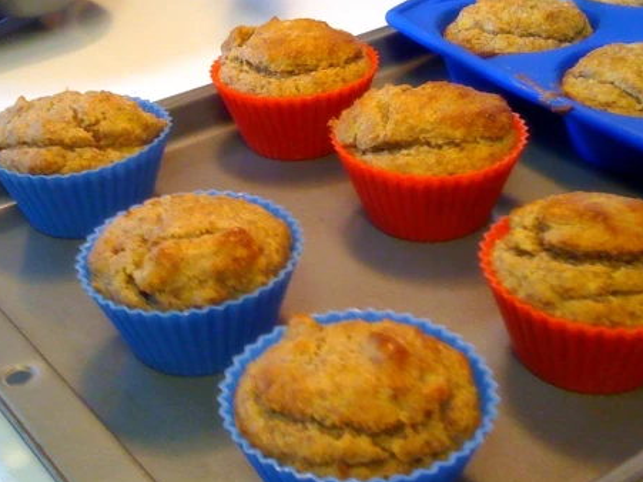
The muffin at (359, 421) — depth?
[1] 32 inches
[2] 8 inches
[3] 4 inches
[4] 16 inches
4
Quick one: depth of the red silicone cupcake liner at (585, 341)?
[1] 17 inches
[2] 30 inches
1
